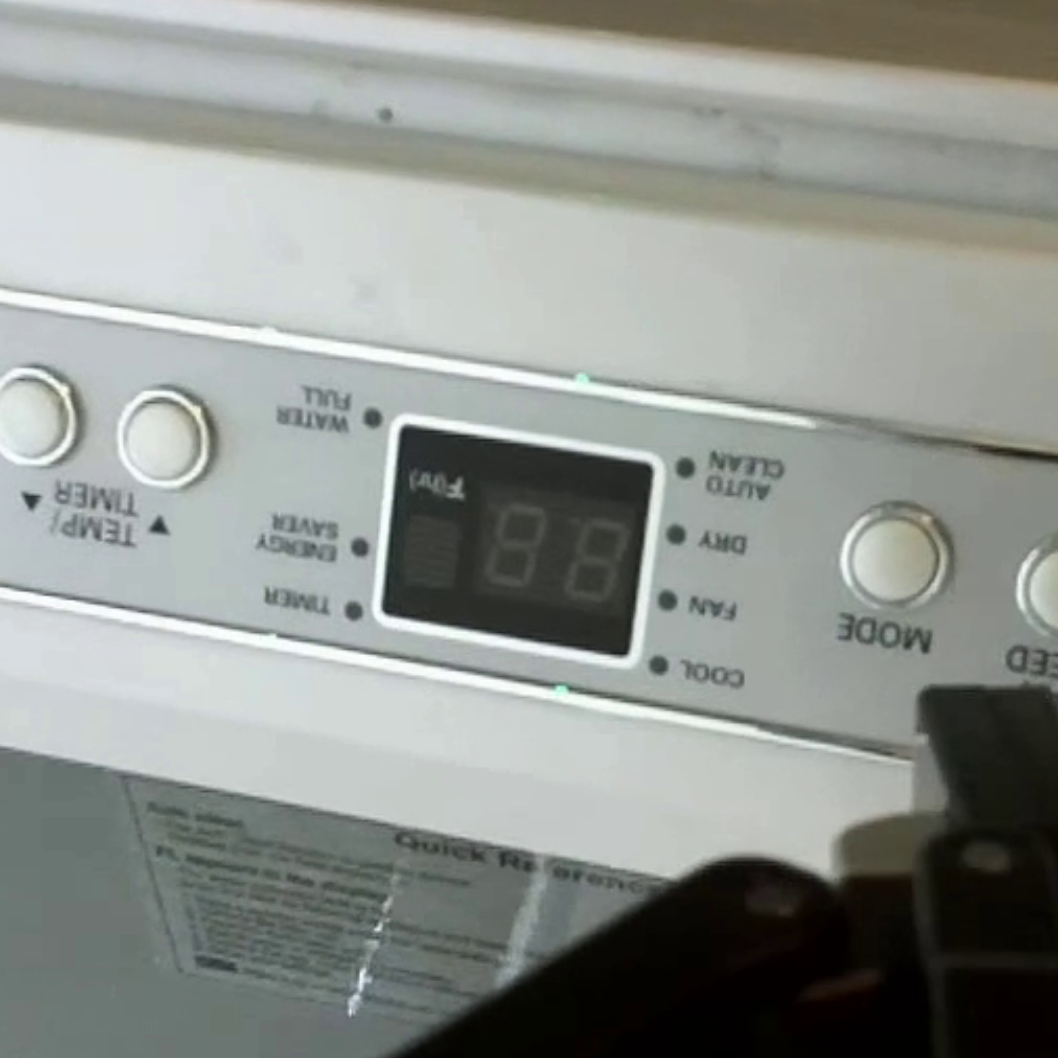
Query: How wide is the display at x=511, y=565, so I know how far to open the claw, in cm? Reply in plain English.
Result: The real-world width of the display at x=511, y=565 is close to 4.1 centimeters.
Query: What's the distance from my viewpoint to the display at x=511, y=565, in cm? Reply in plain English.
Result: The range from the camera to the display at x=511, y=565 is 23.4 centimeters.
